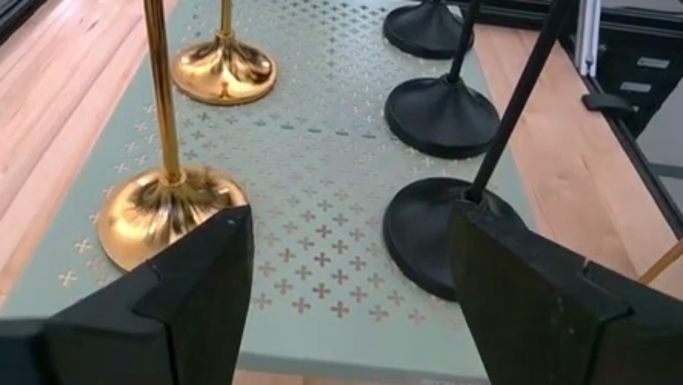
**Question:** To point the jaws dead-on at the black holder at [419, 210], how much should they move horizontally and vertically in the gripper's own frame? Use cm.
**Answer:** In the gripper's frame, pointing the fingers straight at the black holder at [419, 210] calls for a shift of 4.2 centimeters to the right and 5.8 centimeters down.

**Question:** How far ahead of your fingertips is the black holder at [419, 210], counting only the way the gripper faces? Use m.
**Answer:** Around 0.116 meters forward.

